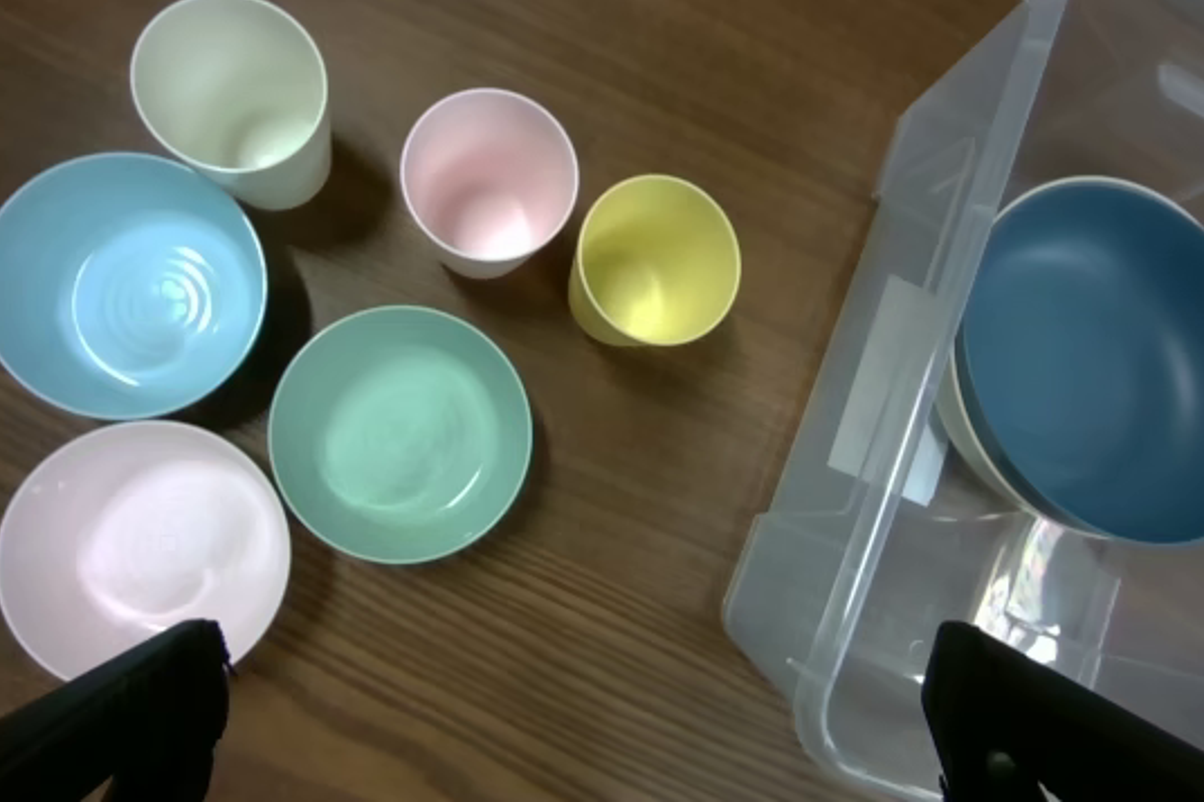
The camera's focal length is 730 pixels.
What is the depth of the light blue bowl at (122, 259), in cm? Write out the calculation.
Physical span ≈ 12.0 cm
Opposite edges: (121, 153), (121, 418)
Apparent span = 418 − 153 = 265 px
Distance from the camera = focal length × physical span ÷ apparent span = 730 × 12.0 ÷ 265 = 33.1 cm
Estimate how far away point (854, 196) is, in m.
0.437
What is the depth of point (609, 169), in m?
0.410
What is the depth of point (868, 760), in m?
0.284
